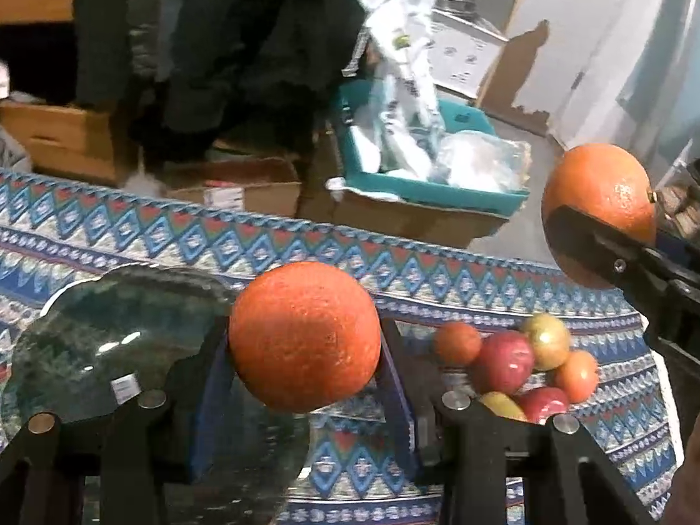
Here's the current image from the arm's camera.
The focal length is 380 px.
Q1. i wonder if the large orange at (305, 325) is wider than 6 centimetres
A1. no

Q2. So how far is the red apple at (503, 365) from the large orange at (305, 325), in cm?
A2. 31.9

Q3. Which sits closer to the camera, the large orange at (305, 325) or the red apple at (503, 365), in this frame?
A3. large orange

